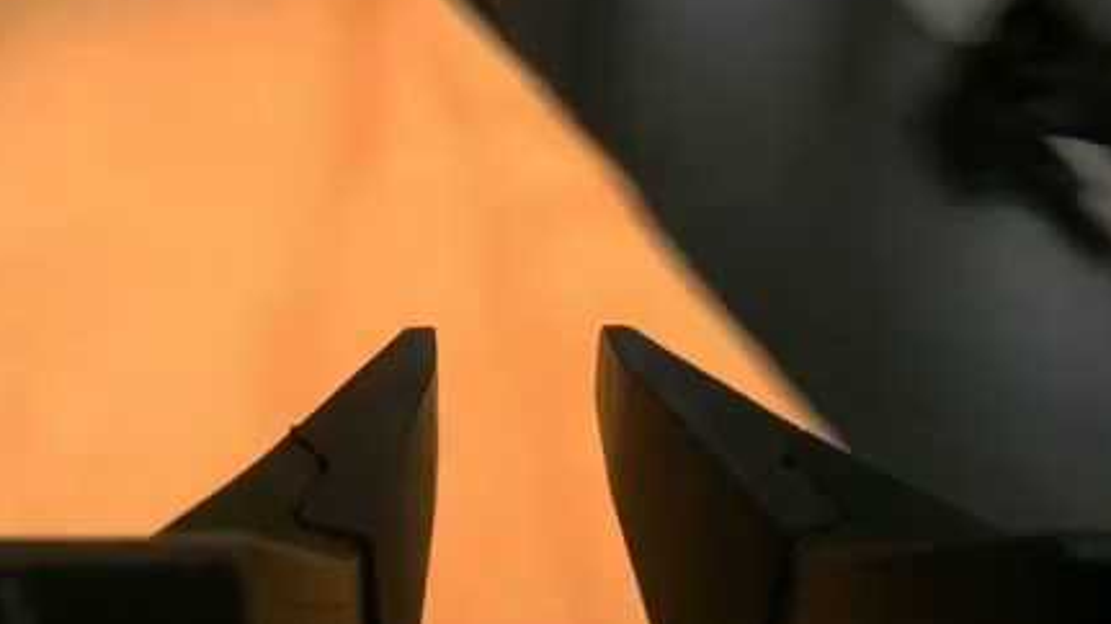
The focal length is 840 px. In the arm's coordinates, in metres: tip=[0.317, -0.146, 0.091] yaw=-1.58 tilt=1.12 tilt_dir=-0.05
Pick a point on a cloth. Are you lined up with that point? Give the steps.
Cloth: at (184, 217)
Where the gripper would land if lowered vertically: (454, 614)
Offset right in the image ≈ -0.079 m
Offset up in the image ≈ 0.111 m
Image right, in the arm's axes = (cos(yaw), sin(yaw)) = (cos(-1.58), sin(-1.58)) = (-0.009, -1.000)
Image up, in the arm's axes = (-sin(yaw), cos(yaw)) = (1.000, -0.009)
Move = offset right × image right + offset up × image up = -0.079 × (-0.009, -1.000) + 0.111 × (1.000, -0.009) = (0.112, 0.078) m
Goal = tip + move = (0.317, -0.146) + (0.112, 0.078) = (0.429, -0.068) m
Length of the move = √(0.112² + 0.078²) = 0.136 m
Lined up (within 0.02 m)? 0.136 ≥ 0.02, so no
